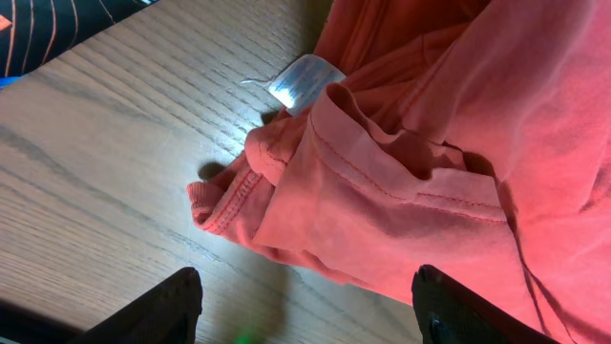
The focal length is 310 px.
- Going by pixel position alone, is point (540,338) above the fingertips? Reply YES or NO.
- NO.
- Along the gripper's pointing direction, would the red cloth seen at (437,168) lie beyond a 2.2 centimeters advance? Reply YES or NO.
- YES.
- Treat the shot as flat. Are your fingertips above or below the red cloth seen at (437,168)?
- Below.
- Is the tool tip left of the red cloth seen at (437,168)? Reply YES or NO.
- YES.
